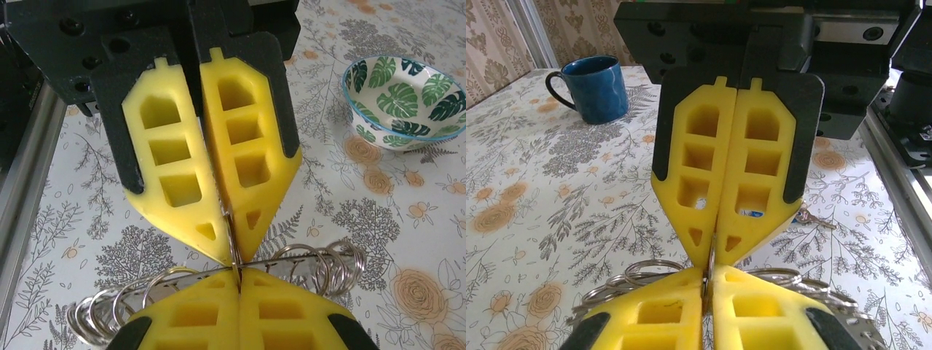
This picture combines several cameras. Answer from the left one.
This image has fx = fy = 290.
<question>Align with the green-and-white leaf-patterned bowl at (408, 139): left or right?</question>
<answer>right</answer>
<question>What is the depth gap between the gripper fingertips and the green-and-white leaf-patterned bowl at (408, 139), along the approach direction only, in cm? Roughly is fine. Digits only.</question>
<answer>17</answer>
